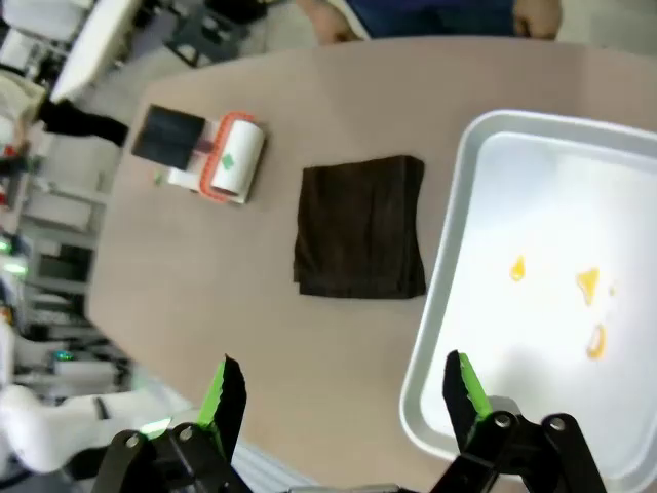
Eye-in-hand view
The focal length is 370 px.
which is nearer, pixel (457,88) or pixel (196,211)
pixel (457,88)
Less than 0.24 m from the camera: is that where pixel (321,110) is?
no
Say the depth of pixel (196,472). Answer in m.
about 0.073 m
What's farther from the viewpoint: pixel (553,405) or pixel (223,141)?
pixel (223,141)
0.73 m — is pixel (582,272) closer than that to the camera?
yes
